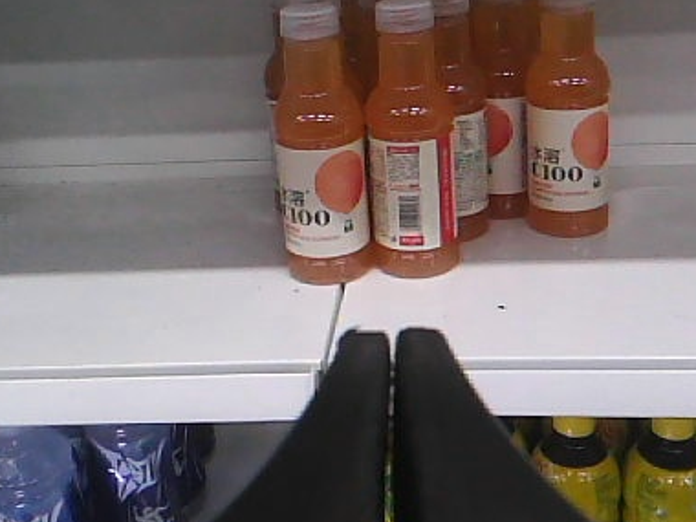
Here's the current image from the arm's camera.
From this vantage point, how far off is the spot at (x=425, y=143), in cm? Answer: 61.4 centimeters.
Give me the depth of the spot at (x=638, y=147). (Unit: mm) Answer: 829 millimeters.
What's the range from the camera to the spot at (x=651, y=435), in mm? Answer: 657 millimeters.
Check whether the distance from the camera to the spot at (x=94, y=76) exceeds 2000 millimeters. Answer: No.
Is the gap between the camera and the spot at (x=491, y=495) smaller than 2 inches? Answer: No.
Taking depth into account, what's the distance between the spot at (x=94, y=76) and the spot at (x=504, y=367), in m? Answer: 0.515 meters.
